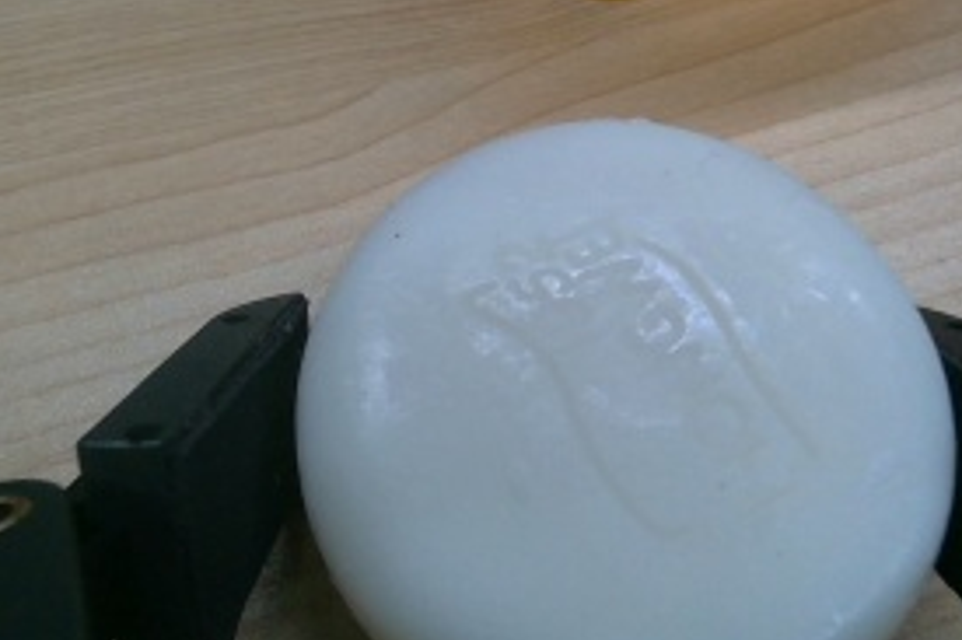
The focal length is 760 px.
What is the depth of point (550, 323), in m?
0.070
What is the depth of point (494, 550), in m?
0.064
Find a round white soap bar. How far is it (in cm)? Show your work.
Pixel: (627, 431)
Edges: (299, 421), (949, 421)
Size in the image = 949 − 299 = 650 px
Physical size ≈ 6.1 cm
Distance = focal length × physical size / size in the image = 760 × 6.1 / 650 = 7.1 cm
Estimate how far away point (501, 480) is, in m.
0.066
